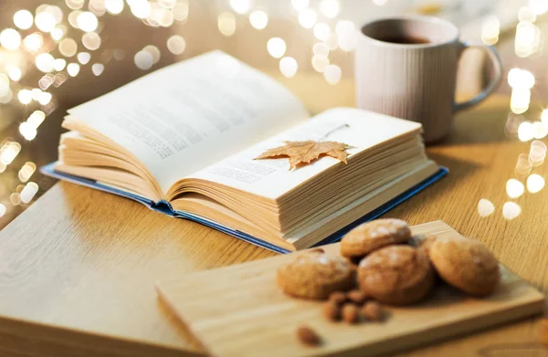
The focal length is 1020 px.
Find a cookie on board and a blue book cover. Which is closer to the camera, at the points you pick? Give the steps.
Cookie on board: at (315, 276), depth ≈ 57.7 cm
Blue book cover: at (230, 231), depth ≈ 66.5 cm
Depths: 57.7 < 66.5
Answer: cookie on board
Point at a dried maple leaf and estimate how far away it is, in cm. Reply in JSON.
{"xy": [307, 152], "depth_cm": 68.4}
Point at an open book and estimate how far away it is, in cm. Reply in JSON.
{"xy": [221, 144], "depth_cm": 74.3}
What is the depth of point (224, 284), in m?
0.593
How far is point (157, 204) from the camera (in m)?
0.704
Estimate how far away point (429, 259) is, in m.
0.584
